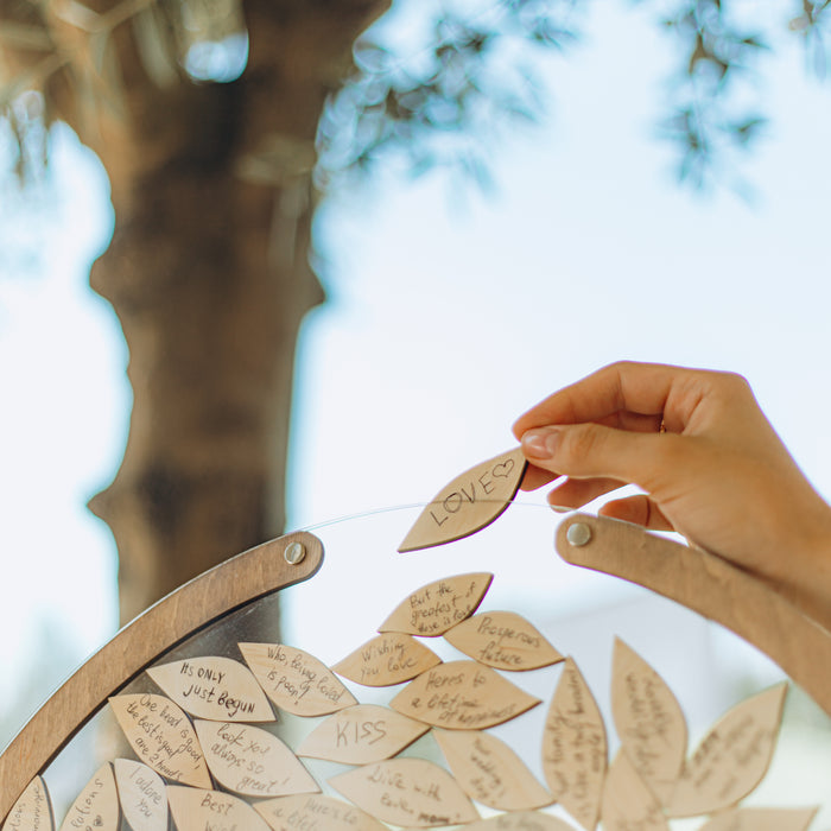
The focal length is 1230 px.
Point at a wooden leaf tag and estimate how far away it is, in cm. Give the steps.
Position in the image: (647, 722)
Edges: (621, 640), (668, 801)
Apparent size = sqrt((668 - 621)^2 + (801 - 640)^2) = 168 px
Real size ≈ 7.6 cm
Depth = focal length * real size / apparent size = 1230 * 7.6 / 168 = 55.6 cm
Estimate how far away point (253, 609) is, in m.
0.662
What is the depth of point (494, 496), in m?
0.639
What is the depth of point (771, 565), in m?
0.611
